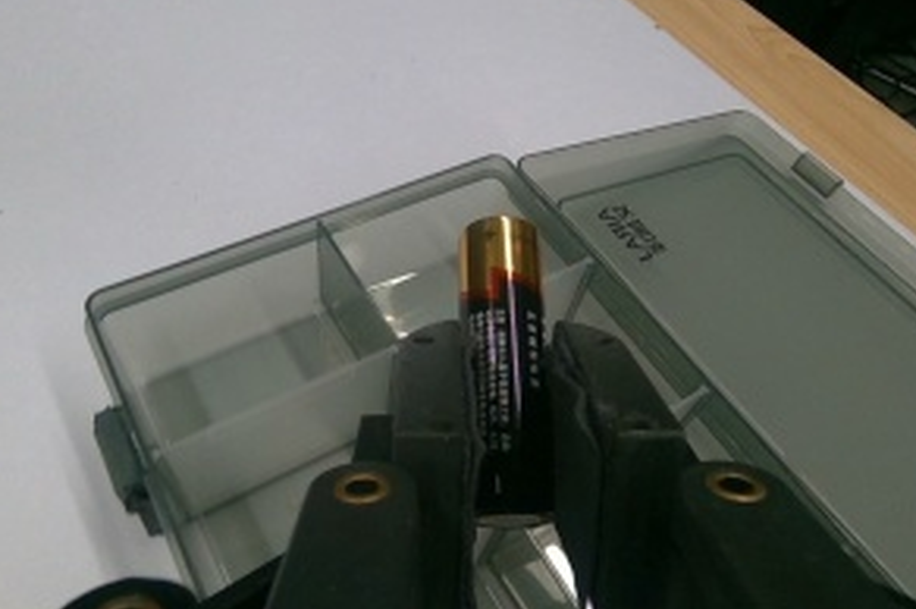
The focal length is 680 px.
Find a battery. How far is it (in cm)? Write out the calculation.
Location: (500, 312)
Opposite edges: (497, 217), (515, 524)
Size in the image = sqrt((515 - 497)^2 + (524 - 217)^2) = 308 px
Actual size ≈ 4.2 cm
Distance from the camera = focal length * actual size / size in the image = 680 * 4.2 / 308 = 9.3 cm
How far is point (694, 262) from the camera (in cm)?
24.2
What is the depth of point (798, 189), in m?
0.280
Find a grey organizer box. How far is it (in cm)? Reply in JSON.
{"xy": [842, 375], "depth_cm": 23.1}
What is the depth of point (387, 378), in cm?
18.0
